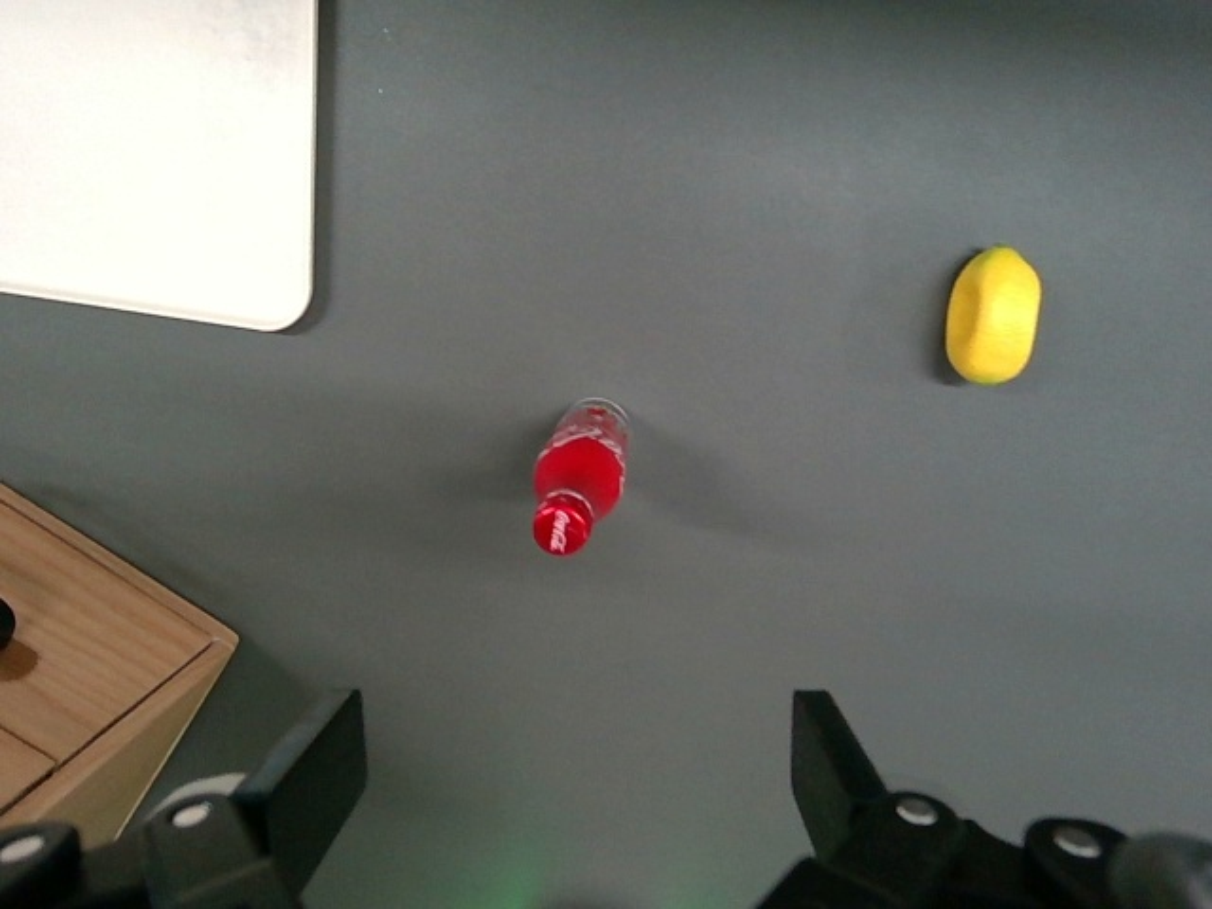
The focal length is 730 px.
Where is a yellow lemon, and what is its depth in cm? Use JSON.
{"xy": [995, 294], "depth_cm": 44.7}
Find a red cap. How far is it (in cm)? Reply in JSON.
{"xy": [565, 516], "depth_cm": 34.9}
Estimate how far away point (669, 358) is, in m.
0.515
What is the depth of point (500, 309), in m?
0.513
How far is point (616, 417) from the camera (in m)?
0.505
